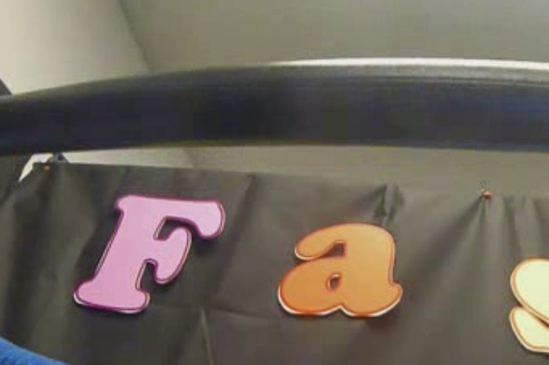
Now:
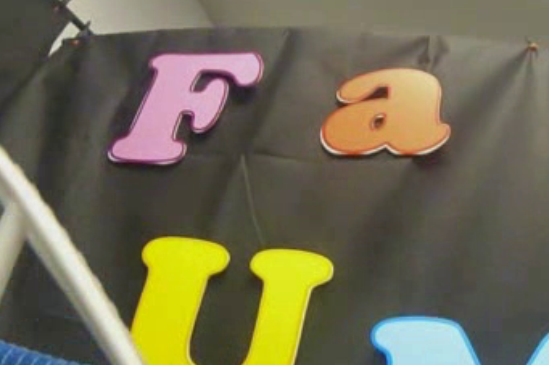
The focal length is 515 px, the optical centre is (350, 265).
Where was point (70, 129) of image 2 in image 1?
[38, 264]
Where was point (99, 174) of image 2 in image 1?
[64, 317]
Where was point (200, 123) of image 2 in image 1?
[163, 273]
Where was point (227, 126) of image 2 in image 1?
[189, 278]
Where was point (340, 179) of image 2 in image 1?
[296, 339]
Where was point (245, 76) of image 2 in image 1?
[207, 226]
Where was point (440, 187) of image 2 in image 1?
[391, 348]
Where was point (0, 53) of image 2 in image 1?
out of view
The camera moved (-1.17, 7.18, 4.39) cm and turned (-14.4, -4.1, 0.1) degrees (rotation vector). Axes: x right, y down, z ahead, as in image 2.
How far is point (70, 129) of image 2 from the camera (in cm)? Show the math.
Match in image 1: (38, 264)
Lens distortion: too large to triangulate
Depth by eye ≈ 86.4 cm
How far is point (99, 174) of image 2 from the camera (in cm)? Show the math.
Match in image 1: (64, 317)
Lens distortion: too large to triangulate
Depth by eye ≈ 82.2 cm
